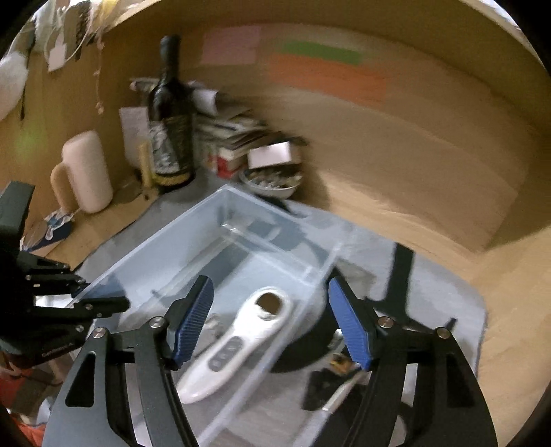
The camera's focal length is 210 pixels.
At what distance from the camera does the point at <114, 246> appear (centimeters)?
Close to 26.2 centimeters.
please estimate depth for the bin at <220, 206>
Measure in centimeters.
The camera is 27.6 centimeters from the bin at <220, 206>.
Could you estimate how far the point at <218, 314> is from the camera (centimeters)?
Approximately 21.9 centimeters.
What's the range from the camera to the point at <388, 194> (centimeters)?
It's 34.4 centimeters away.
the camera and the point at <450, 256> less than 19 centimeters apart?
no
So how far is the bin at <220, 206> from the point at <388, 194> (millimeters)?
Looks like 293 millimeters.
